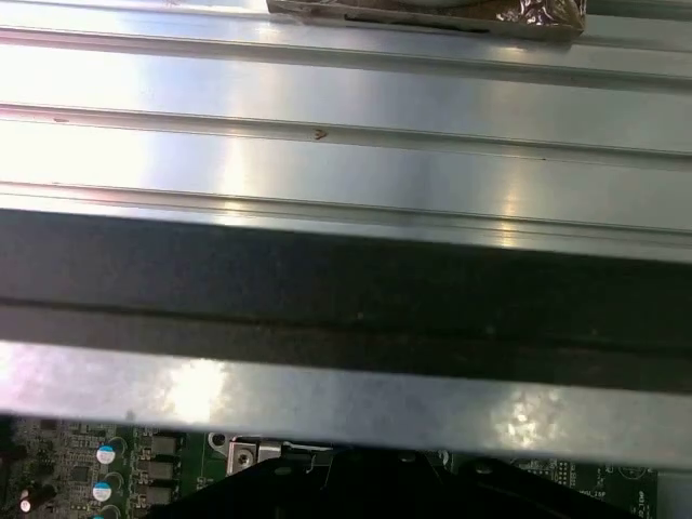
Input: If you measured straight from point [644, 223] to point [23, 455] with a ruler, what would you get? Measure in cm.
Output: They're about 31.1 cm apart.
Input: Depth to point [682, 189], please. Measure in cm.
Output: Maybe 21.9 cm.
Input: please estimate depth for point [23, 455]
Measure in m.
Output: I'd estimate 0.182 m.
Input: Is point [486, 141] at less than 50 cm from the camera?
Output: yes
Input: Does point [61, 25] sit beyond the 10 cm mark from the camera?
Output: yes
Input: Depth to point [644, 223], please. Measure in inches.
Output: Around 8.5 in.
